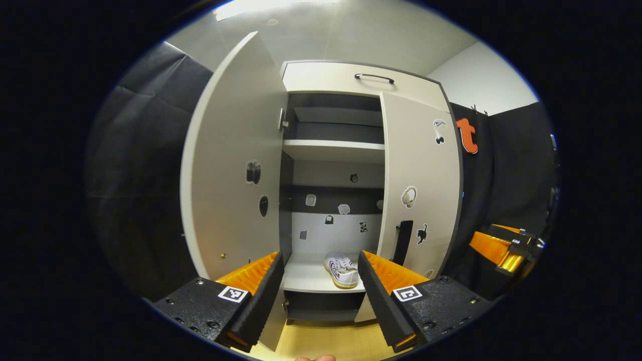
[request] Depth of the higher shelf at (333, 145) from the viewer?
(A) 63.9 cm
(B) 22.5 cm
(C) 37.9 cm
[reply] (C) 37.9 cm
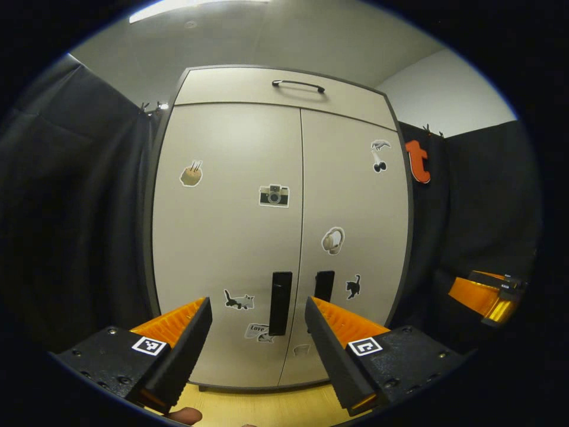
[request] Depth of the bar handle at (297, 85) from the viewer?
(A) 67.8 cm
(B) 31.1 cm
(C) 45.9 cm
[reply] (B) 31.1 cm
